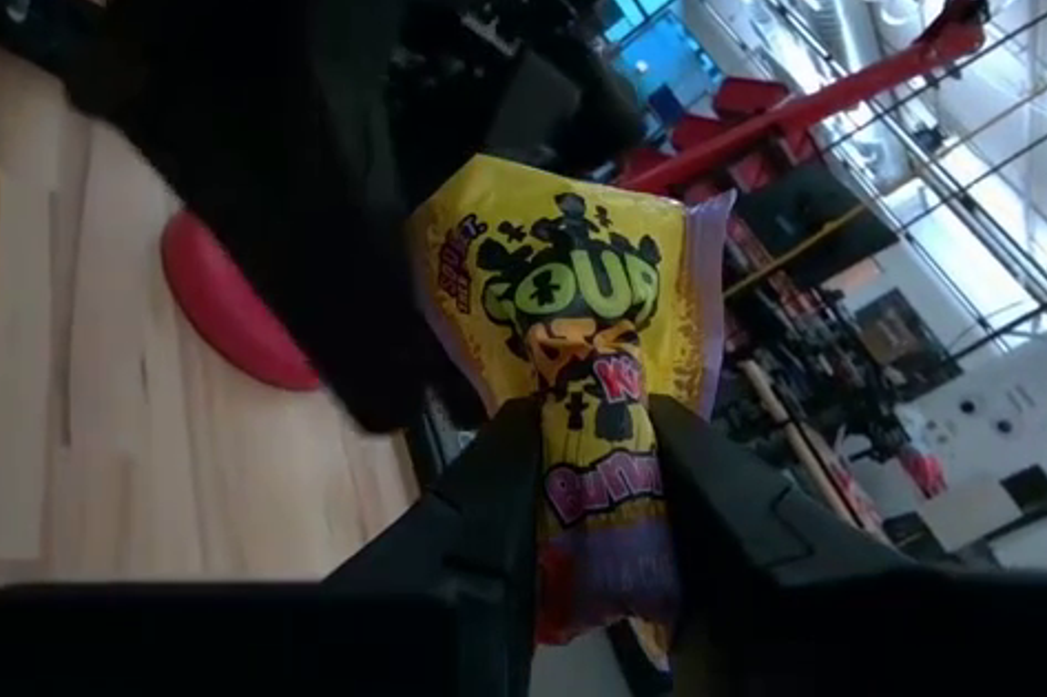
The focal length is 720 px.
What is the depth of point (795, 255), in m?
2.881
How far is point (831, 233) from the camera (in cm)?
284.6
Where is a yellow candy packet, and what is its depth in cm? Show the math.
Location: (567, 264)
Edge pixels: (548, 643), (571, 181)
Span in pixels = √((571 - 548)² + (643 - 181)²) = 463 px
Real span ≈ 6.5 cm
Depth = focal length × real span / span in pixels = 720 × 6.5 / 463 = 10.1 cm
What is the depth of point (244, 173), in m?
0.119
